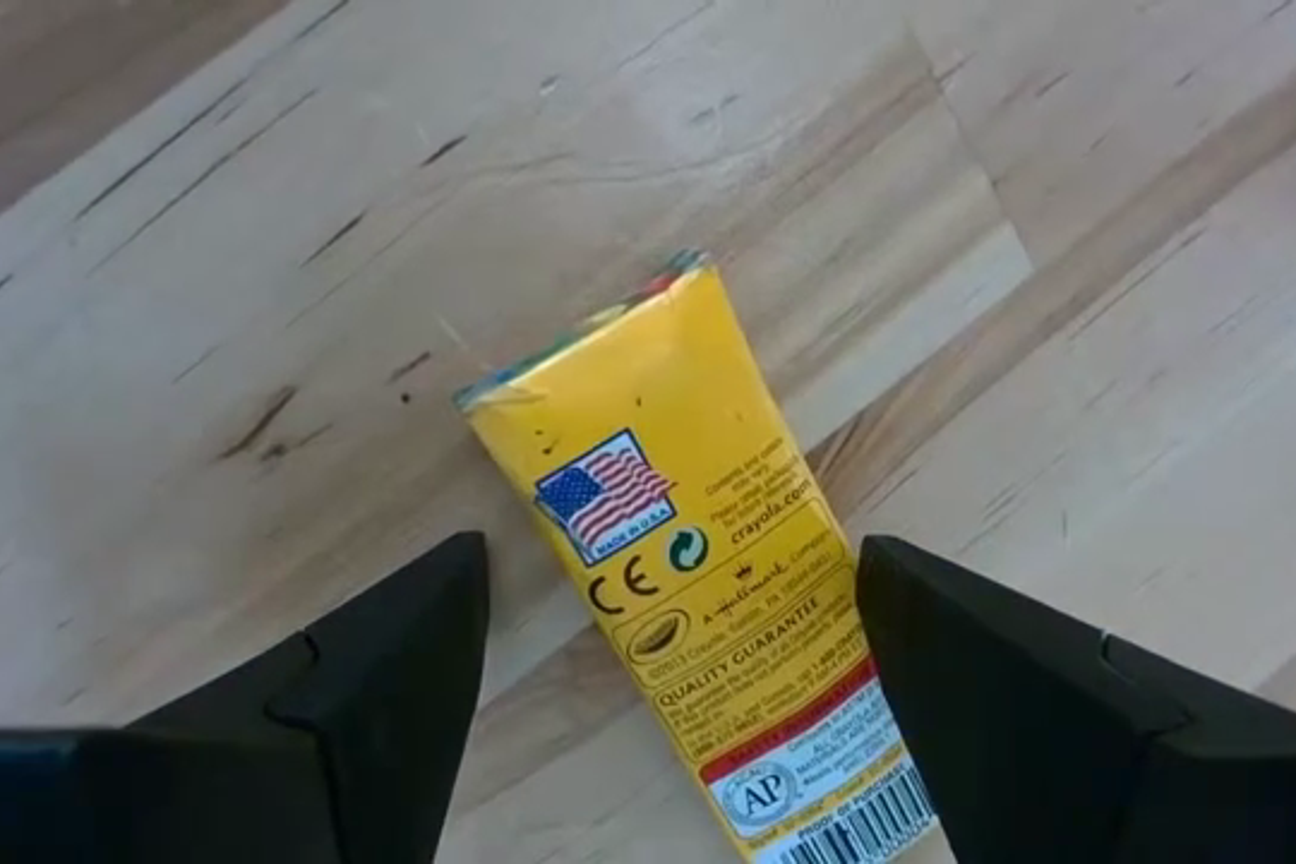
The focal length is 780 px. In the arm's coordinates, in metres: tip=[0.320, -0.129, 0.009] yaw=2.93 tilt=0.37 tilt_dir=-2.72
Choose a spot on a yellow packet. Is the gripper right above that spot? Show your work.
Yellow packet: at (718, 598)
Spot straight below the gripper: (669, 574)
Offset right in the image ≈ 0.000 m
Offset up in the image ≈ 0.001 m
Image right, in the arm's axes = (cos(yaw), sin(yaw)) = (cos(2.93), sin(2.93)) = (-0.978, 0.210)
Image up, in the arm's axes = (-sin(yaw), cos(yaw)) = (-0.210, -0.978)
Move = offset right * image right + offset up * image up = 0.000 * (-0.978, 0.210) + 0.001 * (-0.210, -0.978) = (0.000, -0.001) m
New position = tip + move = (0.320, -0.129) + (0.000, -0.001) = (0.320, -0.130) m
Length of the move = sqrt(0.000^2 + (-0.001)^2) = 0.001 m
Lined up (within 0.02 m)? 0.001 < 0.02, so yes
